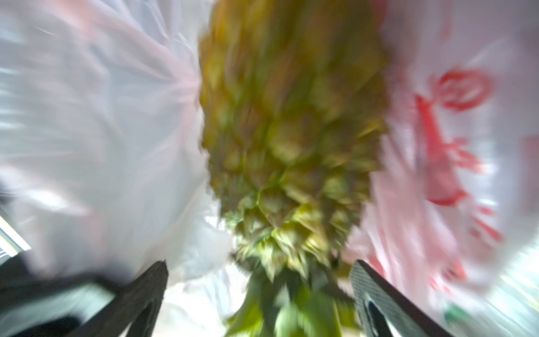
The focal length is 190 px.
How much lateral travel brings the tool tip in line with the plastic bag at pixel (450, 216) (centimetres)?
right: 10 cm
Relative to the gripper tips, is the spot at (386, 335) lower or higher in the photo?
lower
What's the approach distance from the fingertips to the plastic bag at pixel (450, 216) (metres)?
0.02 m
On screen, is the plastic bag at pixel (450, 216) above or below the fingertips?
above
